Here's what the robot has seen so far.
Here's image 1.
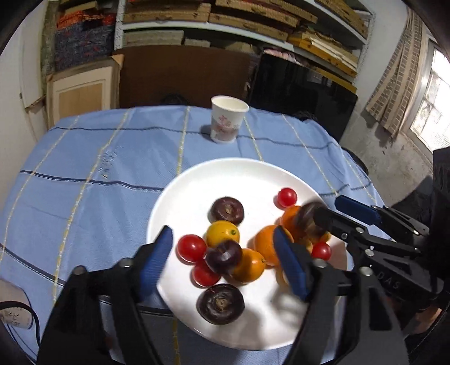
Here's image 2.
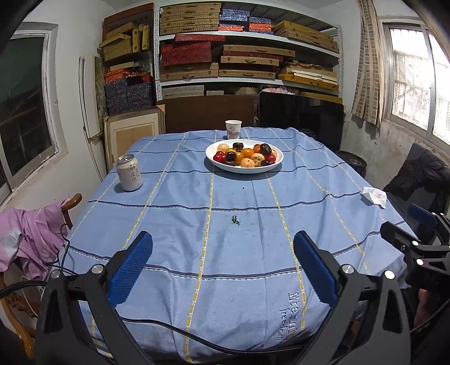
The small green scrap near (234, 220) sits 34.8 cm from the camera.
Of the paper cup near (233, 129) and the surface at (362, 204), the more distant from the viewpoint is the paper cup near (233, 129).
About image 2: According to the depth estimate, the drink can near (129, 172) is 40.8 cm from the camera.
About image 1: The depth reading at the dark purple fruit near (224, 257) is 13.1 cm.
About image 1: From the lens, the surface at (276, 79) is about 93.4 cm away.
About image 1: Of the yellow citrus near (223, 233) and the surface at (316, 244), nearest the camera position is the yellow citrus near (223, 233).
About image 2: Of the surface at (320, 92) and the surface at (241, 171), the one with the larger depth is the surface at (320, 92).
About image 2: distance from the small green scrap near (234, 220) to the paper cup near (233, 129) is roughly 49.7 cm
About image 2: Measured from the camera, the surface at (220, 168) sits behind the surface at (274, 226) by 17.4 cm.
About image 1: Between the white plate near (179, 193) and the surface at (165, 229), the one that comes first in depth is the surface at (165, 229).
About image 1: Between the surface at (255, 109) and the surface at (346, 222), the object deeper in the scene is the surface at (255, 109).
